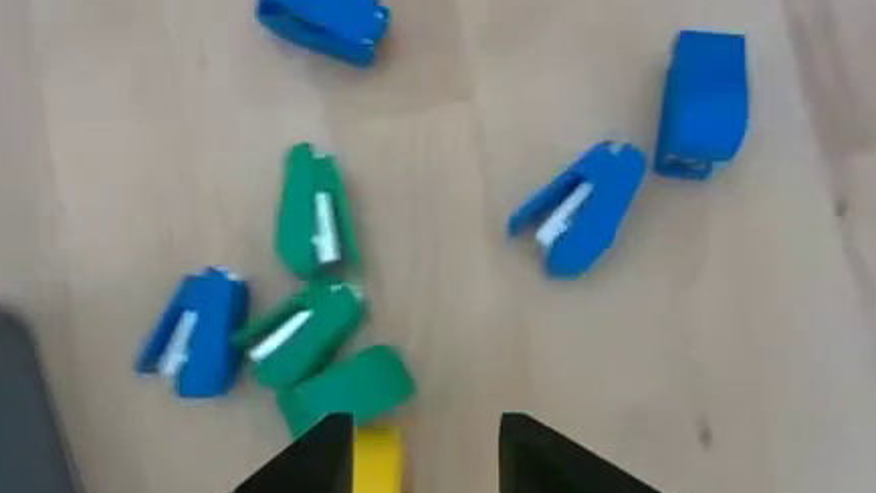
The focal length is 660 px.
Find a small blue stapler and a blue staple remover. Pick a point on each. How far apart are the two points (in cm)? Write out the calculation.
Small blue stapler: at (705, 100), depth ≈ 17.8 cm
Blue staple remover: at (188, 354), depth ≈ 19.3 cm
Gap across the image ≈ 16.1 cm
Depth gap = 19.3 - 17.8 = 1.5 cm
Distance = sqrt(gap across the image^2 + depth gap^2) = sqrt(16.1^2 + 1.5^2) = 16.2 cm
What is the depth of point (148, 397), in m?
0.21
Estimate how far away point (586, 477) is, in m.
0.08
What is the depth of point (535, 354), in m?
0.20
